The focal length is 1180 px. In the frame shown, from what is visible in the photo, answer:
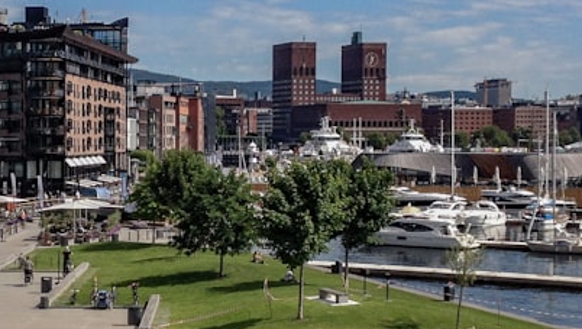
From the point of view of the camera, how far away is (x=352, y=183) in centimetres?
5614

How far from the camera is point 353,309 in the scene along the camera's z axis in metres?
46.6

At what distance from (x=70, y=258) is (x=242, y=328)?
25.5 m

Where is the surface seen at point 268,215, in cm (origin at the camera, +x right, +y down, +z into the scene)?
(-89, 198, 4603)

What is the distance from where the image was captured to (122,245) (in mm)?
78528

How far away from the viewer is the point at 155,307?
48.6 metres

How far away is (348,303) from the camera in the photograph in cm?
4808

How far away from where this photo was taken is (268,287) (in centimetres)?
5364

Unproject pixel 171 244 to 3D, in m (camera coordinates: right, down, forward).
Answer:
(-6.87, 4.58, 67.56)

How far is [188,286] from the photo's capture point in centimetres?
5695

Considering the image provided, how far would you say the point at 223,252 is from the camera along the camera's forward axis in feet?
195

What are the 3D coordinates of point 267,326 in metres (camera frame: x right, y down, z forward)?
(-0.88, 5.97, 43.32)

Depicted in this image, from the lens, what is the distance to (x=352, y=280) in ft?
204
